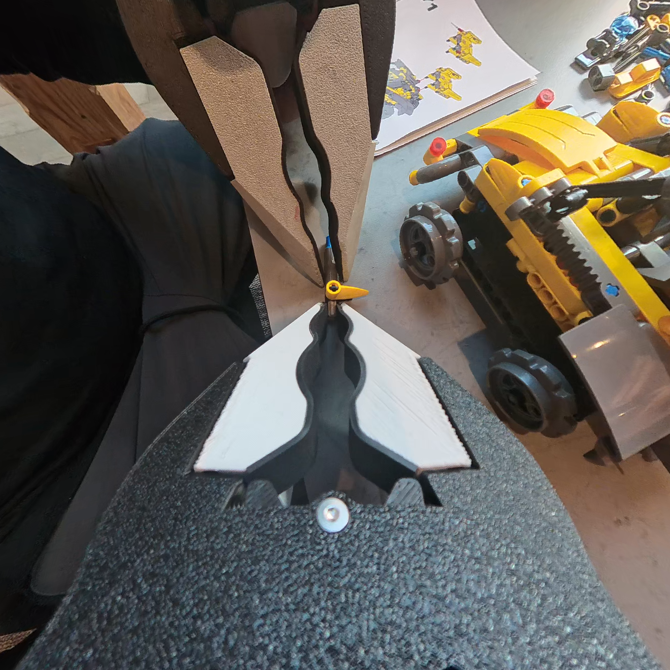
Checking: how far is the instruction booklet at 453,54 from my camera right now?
Its depth is about 19.3 centimetres.
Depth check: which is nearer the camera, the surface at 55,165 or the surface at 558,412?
The nearer one is the surface at 558,412.
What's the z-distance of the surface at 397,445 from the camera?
Depth: 6.9 centimetres.
